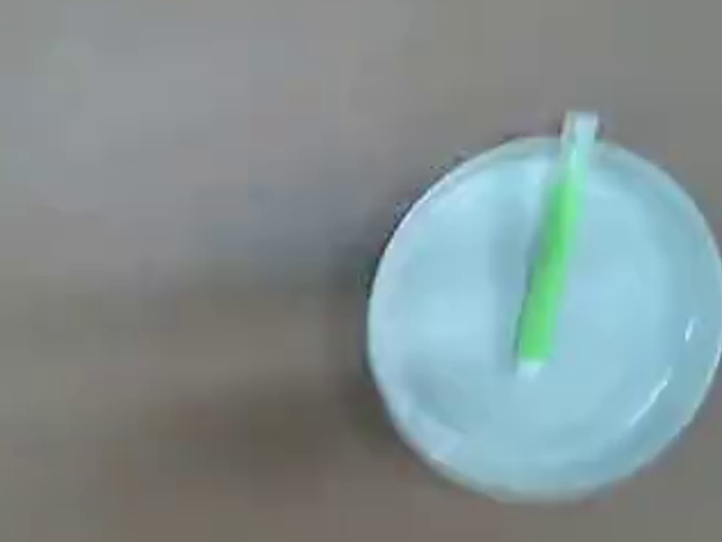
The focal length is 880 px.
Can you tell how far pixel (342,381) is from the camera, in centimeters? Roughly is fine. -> 47
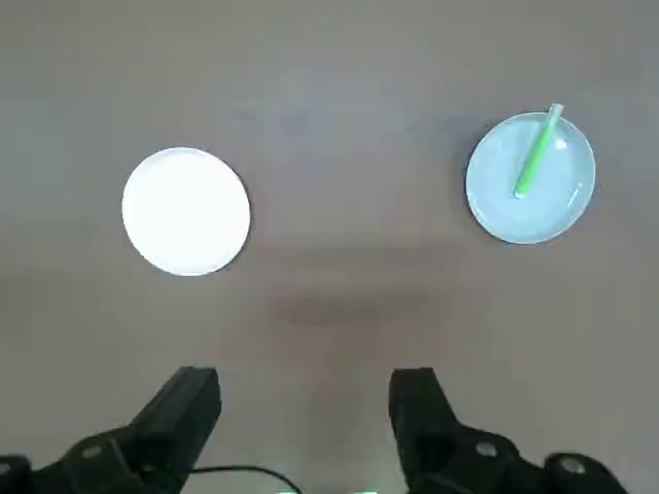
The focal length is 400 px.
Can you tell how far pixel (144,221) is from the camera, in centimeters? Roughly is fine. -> 58
